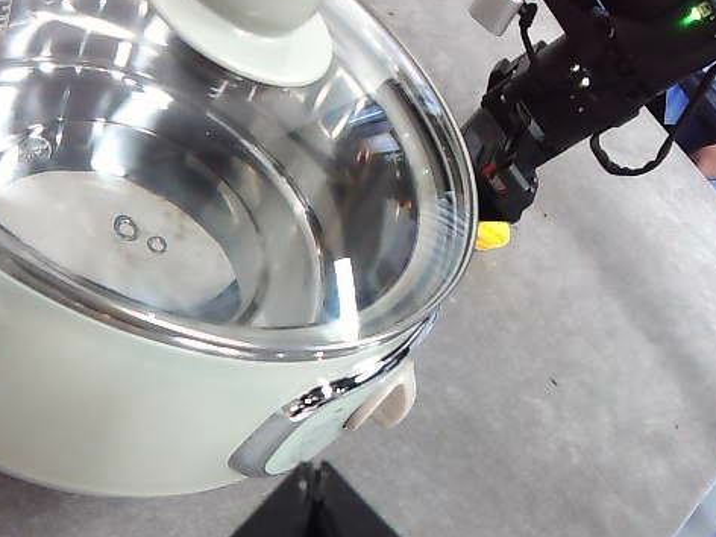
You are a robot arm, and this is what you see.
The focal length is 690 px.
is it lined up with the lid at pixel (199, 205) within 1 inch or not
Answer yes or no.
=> no
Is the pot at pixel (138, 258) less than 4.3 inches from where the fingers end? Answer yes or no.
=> no
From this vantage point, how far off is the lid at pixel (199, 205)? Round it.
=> 14 inches from the camera.
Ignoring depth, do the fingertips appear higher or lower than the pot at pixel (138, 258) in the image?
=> In the image, the fingertips appear lower than the pot at pixel (138, 258).
